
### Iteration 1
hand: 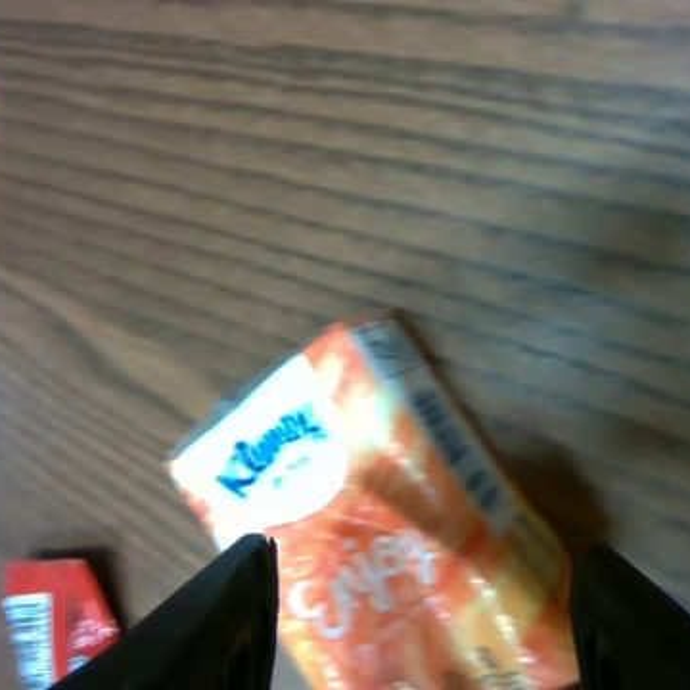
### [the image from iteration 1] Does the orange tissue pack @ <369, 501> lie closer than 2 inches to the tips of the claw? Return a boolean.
true


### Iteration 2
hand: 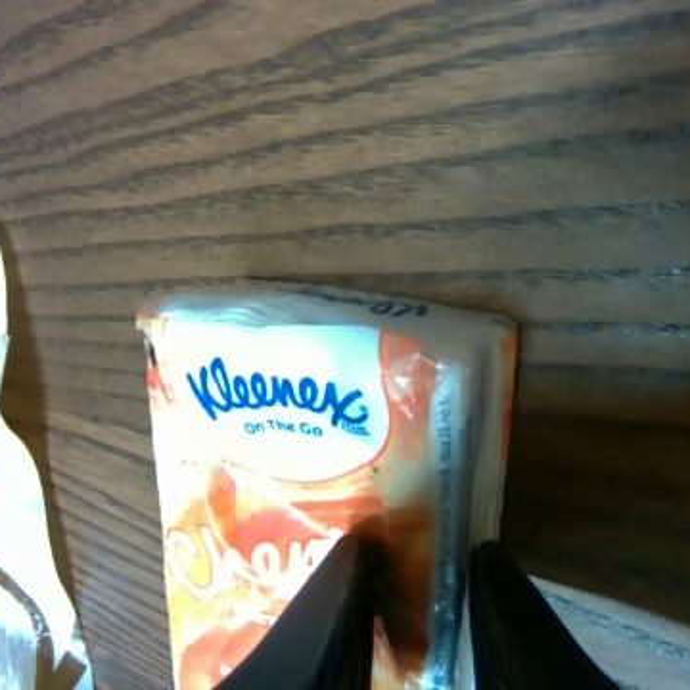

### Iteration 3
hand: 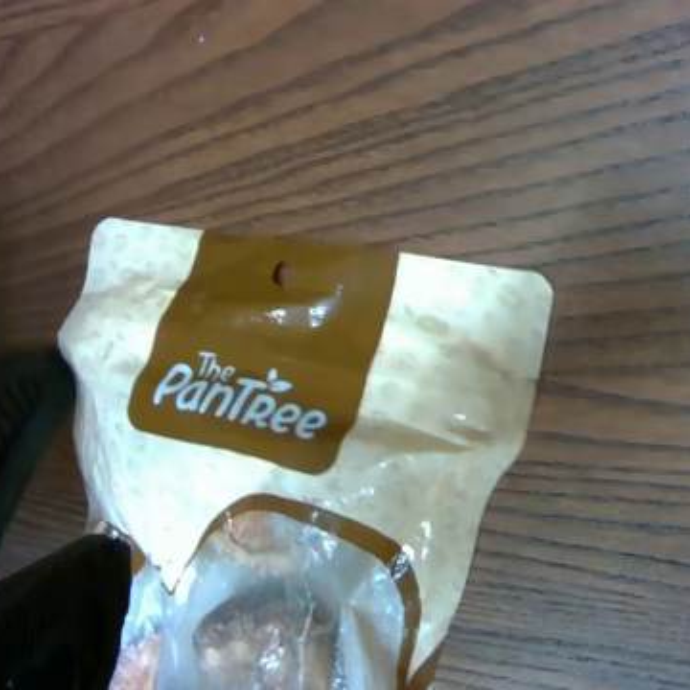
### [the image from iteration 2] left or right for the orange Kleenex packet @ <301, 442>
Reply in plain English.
Confirmed: left.

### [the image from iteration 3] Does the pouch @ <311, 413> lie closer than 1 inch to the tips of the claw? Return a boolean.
false

